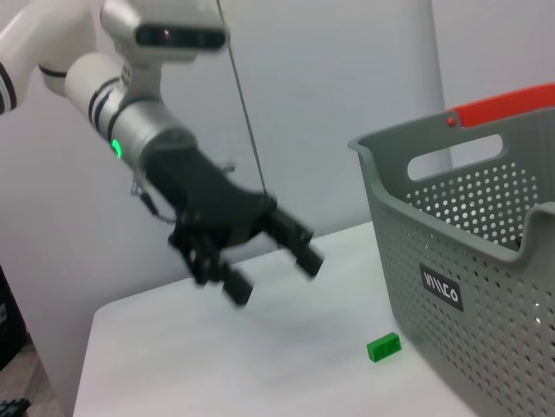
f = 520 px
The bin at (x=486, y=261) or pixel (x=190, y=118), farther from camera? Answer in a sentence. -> Between the bin at (x=486, y=261) and pixel (x=190, y=118), the one lying at greater depth is pixel (x=190, y=118).
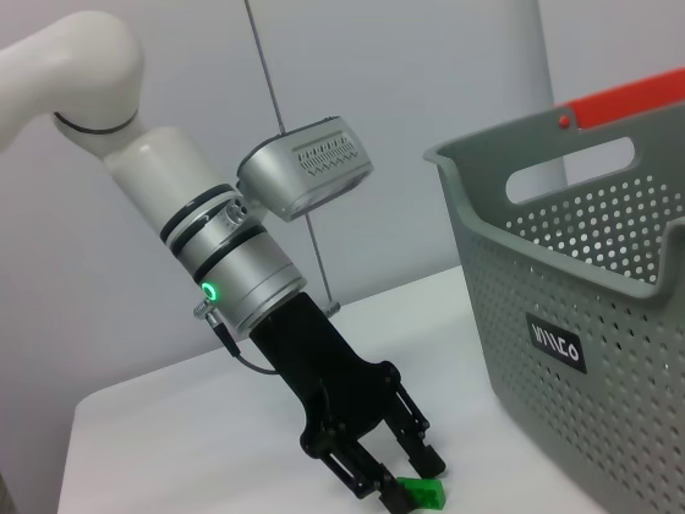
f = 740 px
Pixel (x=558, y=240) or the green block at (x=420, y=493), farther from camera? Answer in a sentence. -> Between pixel (x=558, y=240) and the green block at (x=420, y=493), the one lying at greater depth is pixel (x=558, y=240).
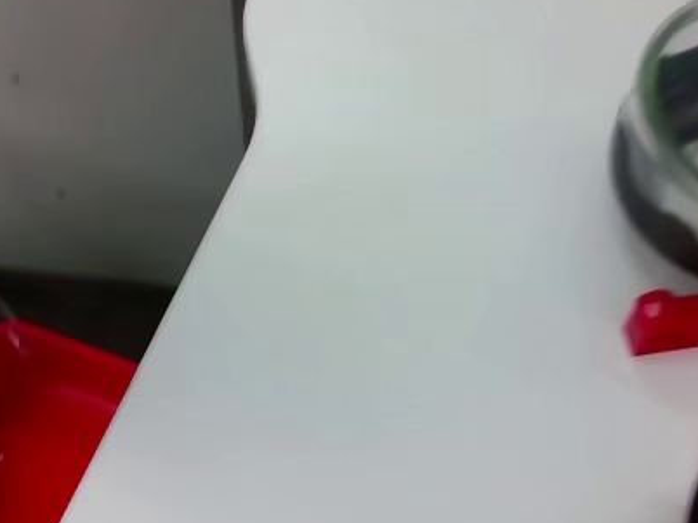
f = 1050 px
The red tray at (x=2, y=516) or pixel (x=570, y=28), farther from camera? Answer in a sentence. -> Between the red tray at (x=2, y=516) and pixel (x=570, y=28), the one lying at greater depth is the red tray at (x=2, y=516).
